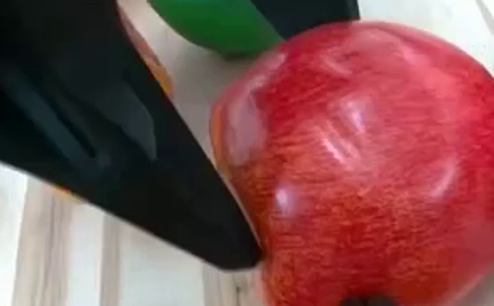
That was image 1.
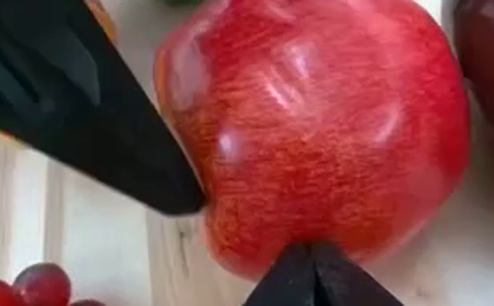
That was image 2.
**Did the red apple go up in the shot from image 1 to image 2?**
yes

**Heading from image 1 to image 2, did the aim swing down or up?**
down

